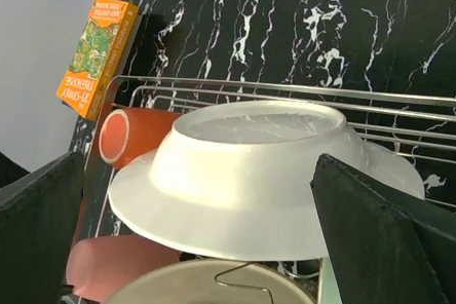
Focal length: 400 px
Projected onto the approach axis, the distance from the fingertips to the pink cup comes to 6.3 cm.
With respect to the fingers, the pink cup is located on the left.
